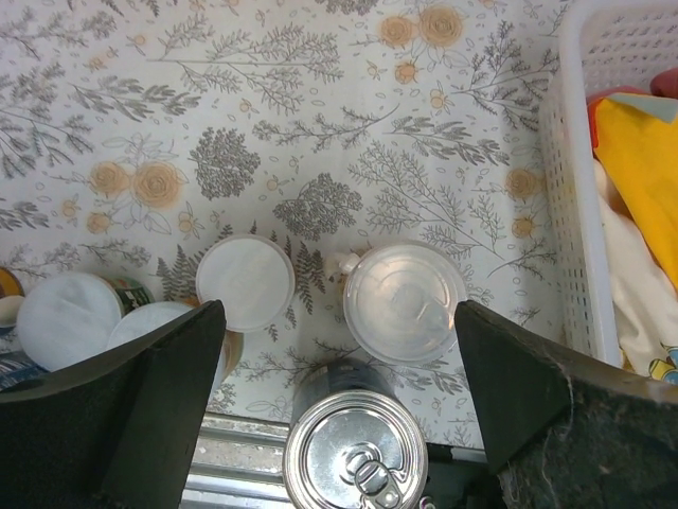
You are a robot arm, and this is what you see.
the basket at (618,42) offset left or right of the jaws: right: 21 centimetres
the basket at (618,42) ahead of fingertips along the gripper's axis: 24 centimetres
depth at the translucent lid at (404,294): 22 centimetres
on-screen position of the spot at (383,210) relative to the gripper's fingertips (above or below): above
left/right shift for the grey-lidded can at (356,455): right: 1 centimetre
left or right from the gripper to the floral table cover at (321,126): left
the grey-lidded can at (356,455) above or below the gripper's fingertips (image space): below
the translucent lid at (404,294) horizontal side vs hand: right
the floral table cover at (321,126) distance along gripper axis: 24 centimetres
